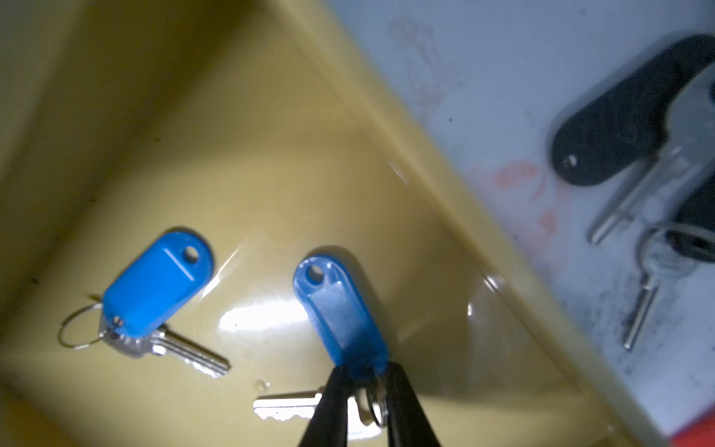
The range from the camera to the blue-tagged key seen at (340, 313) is 3.6 in.
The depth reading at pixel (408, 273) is 3.6 in.
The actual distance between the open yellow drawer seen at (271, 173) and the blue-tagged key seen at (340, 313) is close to 2.1 in.
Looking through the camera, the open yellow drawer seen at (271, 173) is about 3.4 in away.
